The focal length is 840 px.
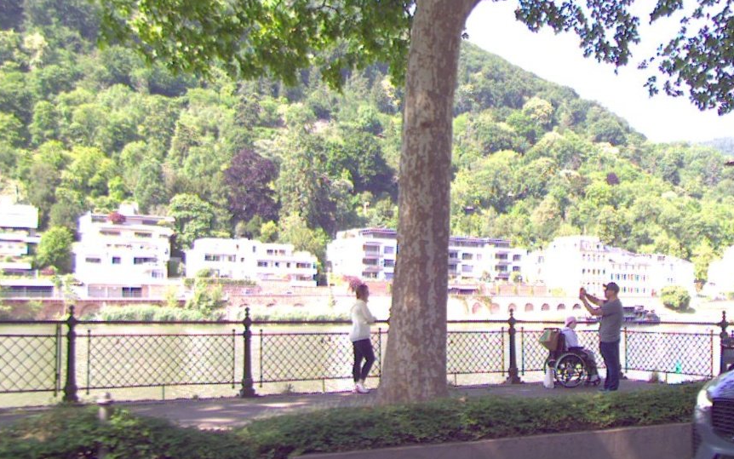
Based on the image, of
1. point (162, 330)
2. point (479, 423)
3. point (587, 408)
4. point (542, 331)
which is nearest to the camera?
point (479, 423)

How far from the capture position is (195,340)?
12361 millimetres

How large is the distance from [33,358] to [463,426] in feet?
22.8

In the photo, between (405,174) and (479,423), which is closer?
(479,423)

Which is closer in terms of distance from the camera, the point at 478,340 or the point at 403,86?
the point at 403,86

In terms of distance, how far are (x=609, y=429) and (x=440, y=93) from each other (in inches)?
148

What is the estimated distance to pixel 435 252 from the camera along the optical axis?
28.8 feet

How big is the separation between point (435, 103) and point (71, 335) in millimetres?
6042

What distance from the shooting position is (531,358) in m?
15.2

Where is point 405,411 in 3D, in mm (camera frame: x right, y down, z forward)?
(302, 1343, 6356)

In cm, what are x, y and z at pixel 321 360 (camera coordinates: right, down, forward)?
(-71, 200, 1328)

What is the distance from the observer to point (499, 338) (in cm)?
1491

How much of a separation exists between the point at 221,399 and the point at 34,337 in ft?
8.68

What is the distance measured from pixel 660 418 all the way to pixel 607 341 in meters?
5.54

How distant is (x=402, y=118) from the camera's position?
8796 mm

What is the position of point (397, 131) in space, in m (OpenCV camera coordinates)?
(0.32, -0.97, 8.79)

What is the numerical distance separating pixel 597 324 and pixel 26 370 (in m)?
8.30

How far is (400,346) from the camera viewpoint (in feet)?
28.4

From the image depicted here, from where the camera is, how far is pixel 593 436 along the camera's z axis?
23.1ft

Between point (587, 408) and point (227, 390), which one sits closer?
point (587, 408)

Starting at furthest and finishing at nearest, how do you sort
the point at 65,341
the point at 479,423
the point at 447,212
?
the point at 65,341 > the point at 447,212 > the point at 479,423

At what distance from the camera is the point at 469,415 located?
6.56 metres

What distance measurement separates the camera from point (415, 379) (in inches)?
338
